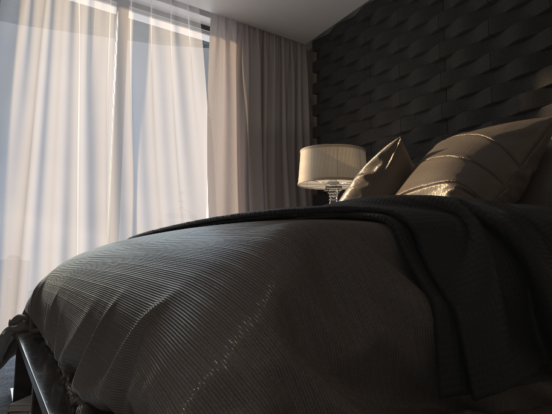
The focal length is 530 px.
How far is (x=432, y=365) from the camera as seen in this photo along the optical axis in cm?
65

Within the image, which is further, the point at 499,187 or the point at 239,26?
the point at 239,26

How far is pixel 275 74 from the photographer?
4613 millimetres

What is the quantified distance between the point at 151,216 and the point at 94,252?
248 centimetres

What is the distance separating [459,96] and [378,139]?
2.76 ft

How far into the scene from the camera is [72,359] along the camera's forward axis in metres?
1.01

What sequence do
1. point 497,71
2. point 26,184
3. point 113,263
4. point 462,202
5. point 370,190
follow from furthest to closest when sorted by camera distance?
point 26,184, point 497,71, point 370,190, point 113,263, point 462,202

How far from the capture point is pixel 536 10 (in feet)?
8.67

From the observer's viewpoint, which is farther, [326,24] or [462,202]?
[326,24]

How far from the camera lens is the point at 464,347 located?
0.63m

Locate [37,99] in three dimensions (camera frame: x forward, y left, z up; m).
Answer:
(3.57, 1.52, 0.69)

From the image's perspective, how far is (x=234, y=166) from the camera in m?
4.25

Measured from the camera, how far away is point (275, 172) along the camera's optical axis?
4491 mm

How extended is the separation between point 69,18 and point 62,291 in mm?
2897

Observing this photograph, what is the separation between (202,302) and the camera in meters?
0.60

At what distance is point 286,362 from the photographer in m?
0.52

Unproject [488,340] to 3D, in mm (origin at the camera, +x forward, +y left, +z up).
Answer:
(648, -266, -168)

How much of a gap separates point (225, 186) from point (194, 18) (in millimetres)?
1350

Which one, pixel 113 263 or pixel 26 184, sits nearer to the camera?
pixel 113 263

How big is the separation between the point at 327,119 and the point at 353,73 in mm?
482

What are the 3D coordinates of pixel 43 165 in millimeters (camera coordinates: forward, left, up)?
(3522, 1455, 265)

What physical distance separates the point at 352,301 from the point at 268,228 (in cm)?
16

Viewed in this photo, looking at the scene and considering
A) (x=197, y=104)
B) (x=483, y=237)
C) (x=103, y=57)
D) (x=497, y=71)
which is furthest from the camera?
(x=197, y=104)
